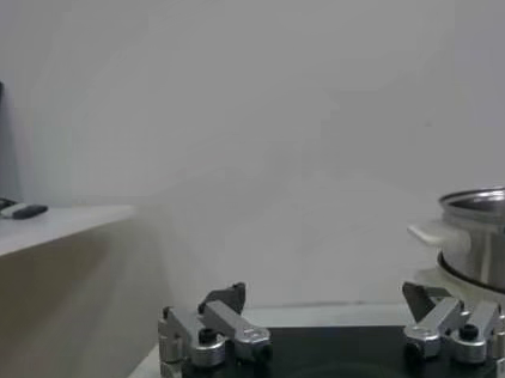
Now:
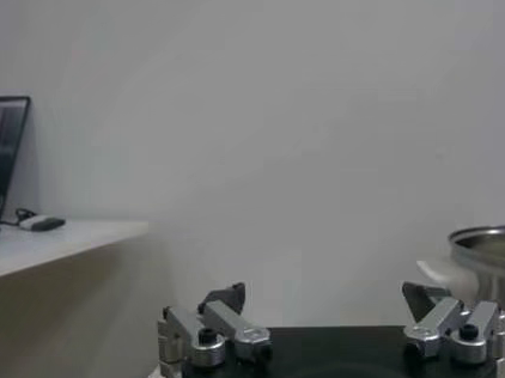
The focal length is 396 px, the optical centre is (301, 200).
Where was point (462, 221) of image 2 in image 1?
[452, 187]
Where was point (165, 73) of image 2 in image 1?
[142, 51]
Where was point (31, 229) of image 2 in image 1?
[12, 217]
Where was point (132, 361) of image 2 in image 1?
[127, 347]
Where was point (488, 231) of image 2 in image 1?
[480, 194]
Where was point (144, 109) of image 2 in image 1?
[122, 90]
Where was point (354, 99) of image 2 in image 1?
[338, 69]
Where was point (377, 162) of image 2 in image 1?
[364, 132]
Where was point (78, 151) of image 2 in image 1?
[57, 137]
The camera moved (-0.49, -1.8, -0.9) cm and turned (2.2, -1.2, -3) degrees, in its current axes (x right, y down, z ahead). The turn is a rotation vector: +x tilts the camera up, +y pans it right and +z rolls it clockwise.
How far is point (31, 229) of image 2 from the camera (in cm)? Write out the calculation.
Same point in image 1: (12, 217)
Lens distortion: small
Without the rotation = (12, 217) rotated by (-2.2, 1.2, 3) degrees = (23, 217)
Parallax in y = 217 − 229 = -12 px
Pixels from centre = 217 − 200 = 17 px
Depth = (focal length × move down − pixels from centre × move ahead) ÷ parallax = (396 × (-1.8) − 17 × (-0.9)) ÷ (-12) = (-712.8 − (-15.3)) ÷ (-12) = -697.5 ÷ (-12) = 58.1 cm
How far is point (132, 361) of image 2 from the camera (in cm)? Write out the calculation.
Same point in image 1: (127, 347)
Lens distortion: small
Without the rotation = (127, 347) rotated by (-2.2, 1.2, 3) degrees = (126, 354)
Parallax in y = 354 − 361 = -7 px, too small to triangulate
Depth ≈ 76.9 cm
